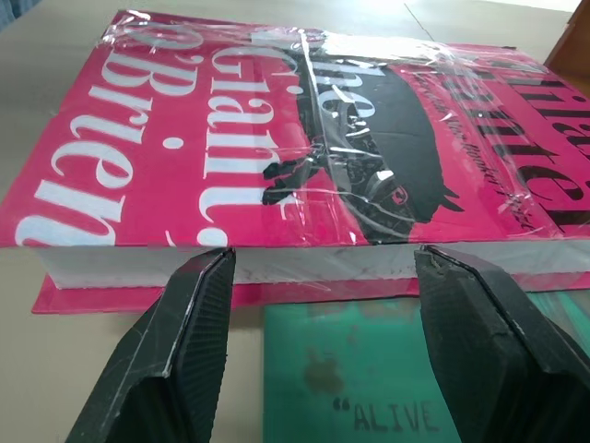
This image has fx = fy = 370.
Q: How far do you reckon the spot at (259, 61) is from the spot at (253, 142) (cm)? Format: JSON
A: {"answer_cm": 6.0}
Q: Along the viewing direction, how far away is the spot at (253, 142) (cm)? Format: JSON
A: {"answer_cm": 12.7}
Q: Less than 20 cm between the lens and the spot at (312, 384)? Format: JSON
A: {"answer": true}
